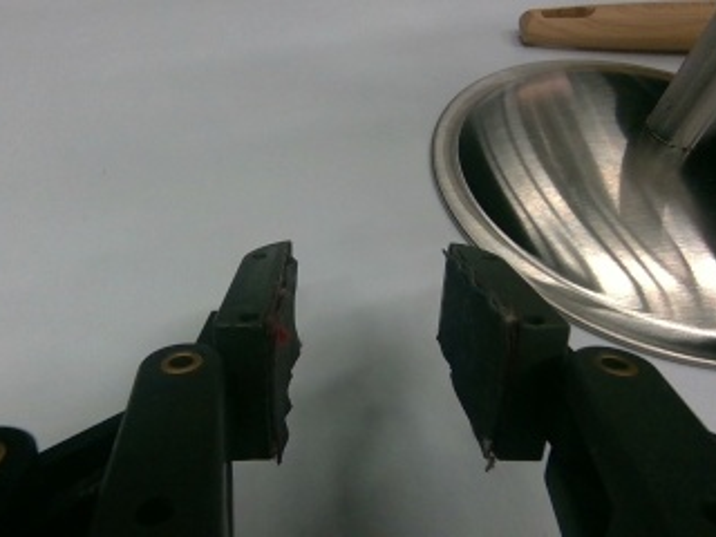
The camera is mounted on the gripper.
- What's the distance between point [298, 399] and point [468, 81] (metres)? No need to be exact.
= 0.16
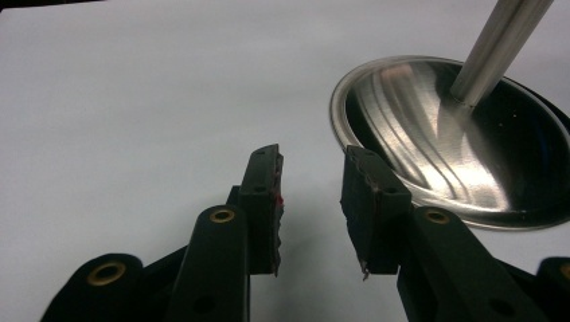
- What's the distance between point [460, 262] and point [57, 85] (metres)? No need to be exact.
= 0.25
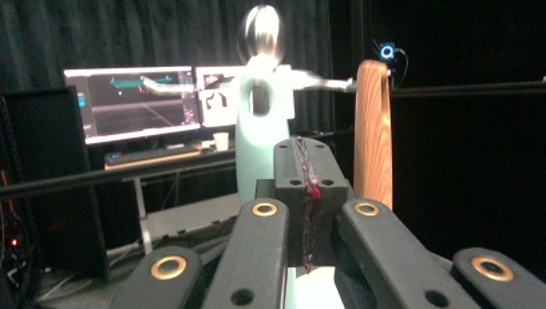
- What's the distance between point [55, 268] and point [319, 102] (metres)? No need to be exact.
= 2.16
